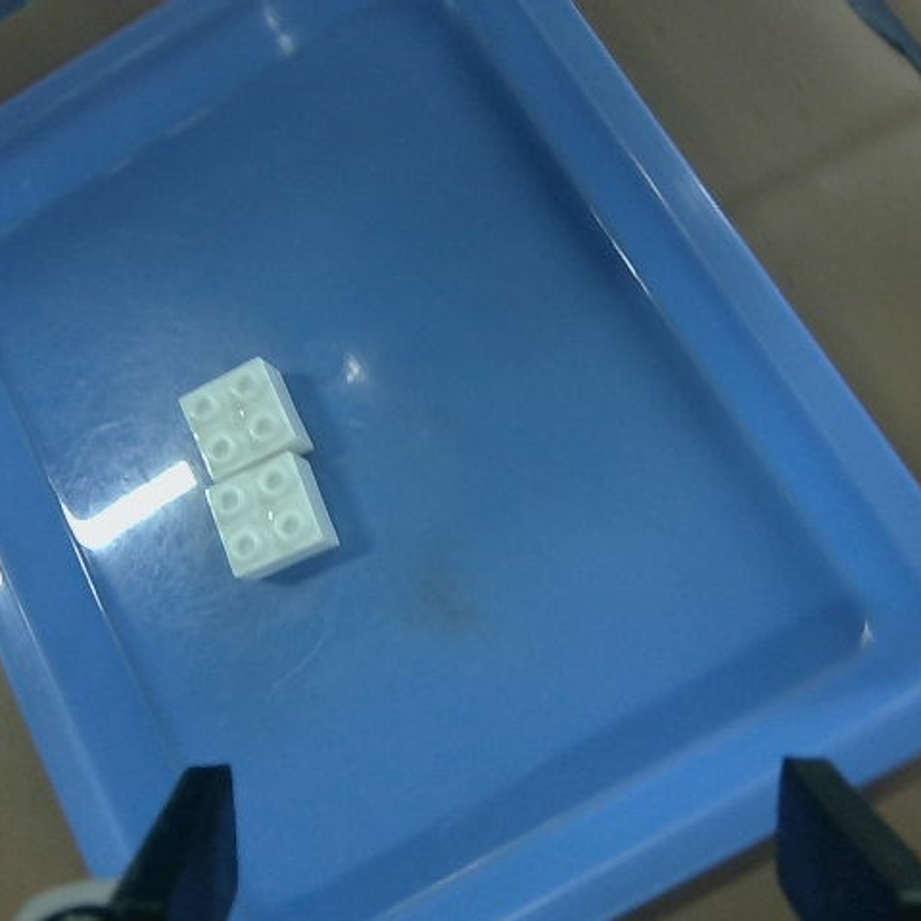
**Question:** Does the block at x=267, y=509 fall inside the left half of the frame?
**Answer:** yes

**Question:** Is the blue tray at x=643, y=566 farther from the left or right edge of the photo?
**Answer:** left

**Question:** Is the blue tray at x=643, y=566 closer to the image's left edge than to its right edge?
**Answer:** no

